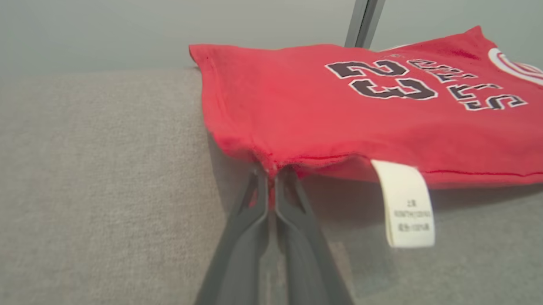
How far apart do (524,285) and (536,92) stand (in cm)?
21.8

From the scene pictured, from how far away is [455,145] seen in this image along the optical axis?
0.563ft

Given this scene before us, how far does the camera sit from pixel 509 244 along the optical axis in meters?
0.155

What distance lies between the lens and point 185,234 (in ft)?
0.482

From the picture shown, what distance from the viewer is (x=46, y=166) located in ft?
0.576

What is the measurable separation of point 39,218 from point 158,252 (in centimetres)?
6.9

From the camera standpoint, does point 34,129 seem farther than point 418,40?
No

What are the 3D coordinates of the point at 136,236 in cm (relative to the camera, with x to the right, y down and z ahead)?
(-6.8, 4.2, 14.4)

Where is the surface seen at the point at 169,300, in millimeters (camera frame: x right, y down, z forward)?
(-44, 64, 124)

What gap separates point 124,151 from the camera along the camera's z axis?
0.188m

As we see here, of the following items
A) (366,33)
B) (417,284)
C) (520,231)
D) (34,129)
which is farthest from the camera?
(366,33)

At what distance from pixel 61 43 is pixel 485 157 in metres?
0.619

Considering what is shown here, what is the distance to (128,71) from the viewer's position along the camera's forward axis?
0.280 meters

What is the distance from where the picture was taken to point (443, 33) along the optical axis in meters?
0.667

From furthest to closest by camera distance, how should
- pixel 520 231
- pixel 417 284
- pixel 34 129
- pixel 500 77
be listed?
pixel 500 77
pixel 34 129
pixel 520 231
pixel 417 284

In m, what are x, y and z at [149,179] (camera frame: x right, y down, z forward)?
(-0.073, 0.016, 0.172)

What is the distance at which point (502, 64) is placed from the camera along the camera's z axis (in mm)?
327

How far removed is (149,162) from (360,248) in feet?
0.442

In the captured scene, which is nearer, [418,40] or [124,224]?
[124,224]

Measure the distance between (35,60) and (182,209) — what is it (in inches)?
21.01

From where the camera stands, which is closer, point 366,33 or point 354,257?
point 354,257

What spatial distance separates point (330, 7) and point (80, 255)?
586 millimetres

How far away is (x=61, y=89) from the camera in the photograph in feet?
0.820
